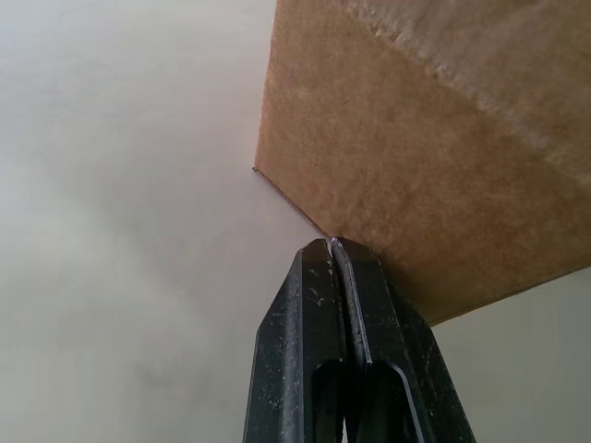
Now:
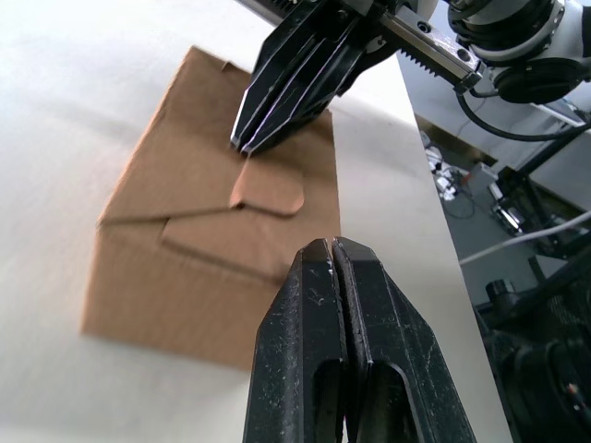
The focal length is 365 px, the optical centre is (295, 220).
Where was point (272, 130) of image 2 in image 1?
out of view
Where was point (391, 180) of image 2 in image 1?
out of view
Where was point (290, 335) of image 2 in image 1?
on the gripper
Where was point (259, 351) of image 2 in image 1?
on the gripper
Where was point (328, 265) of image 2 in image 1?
on the gripper
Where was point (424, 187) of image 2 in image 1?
out of view
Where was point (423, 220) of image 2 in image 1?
out of view
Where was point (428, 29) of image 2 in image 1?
out of view
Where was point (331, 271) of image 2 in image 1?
on the gripper
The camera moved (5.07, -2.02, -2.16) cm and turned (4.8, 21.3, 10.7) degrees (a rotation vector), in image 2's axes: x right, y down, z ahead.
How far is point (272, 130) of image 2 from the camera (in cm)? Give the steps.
Match in image 1: out of view, so can't triangulate
Depth by eye ≈ 12.4 cm
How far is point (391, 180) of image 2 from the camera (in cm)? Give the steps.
Match in image 1: out of view, so can't triangulate
Depth by eye ≈ 26.7 cm
